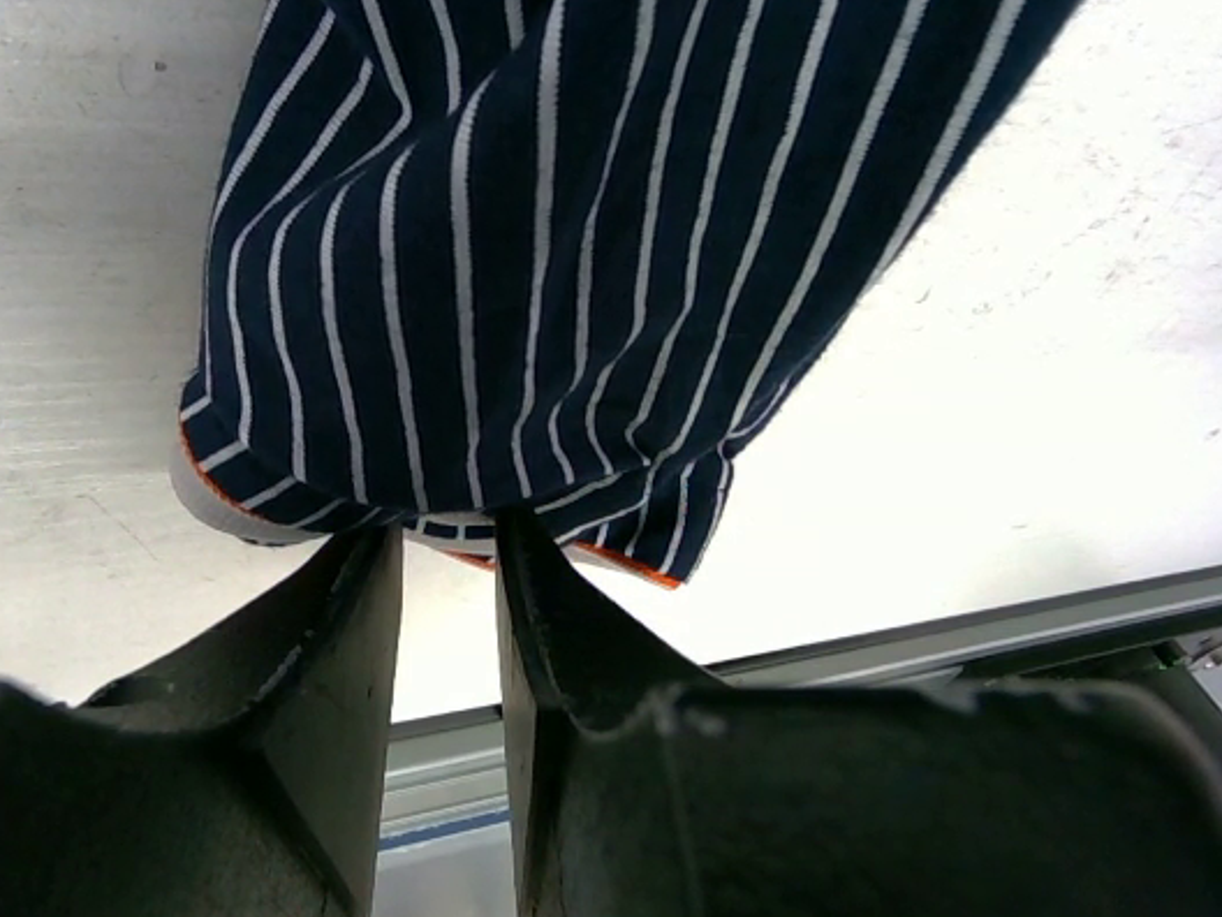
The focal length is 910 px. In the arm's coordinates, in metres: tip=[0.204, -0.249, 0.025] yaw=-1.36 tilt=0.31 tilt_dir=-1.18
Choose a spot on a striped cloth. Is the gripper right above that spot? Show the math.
Striped cloth: at (602, 112)
Spot straight below the gripper: (450, 511)
Gap right in the picture ≈ 0.016 m
Gap up in the picture ≈ 0.074 m
Picture right, in the arm's axes = (cos(yaw), sin(yaw)) = (cos(-1.36), sin(-1.36)) = (0.209, -0.978)
Picture up, in the arm's axes = (-sin(yaw), cos(yaw)) = (0.978, 0.209)
Move = gap right × picture right + gap up × picture up = 0.016 × (0.209, -0.978) + 0.074 × (0.978, 0.209) = (0.076, 0.000) m
New position = tip + move = (0.204, -0.249) + (0.076, 0.000) = (0.280, -0.249) m
Length of the move = √(0.076² + 0.000²) = 0.076 m
Lined up (within 0.02 m)? 0.076 ≥ 0.02, so no
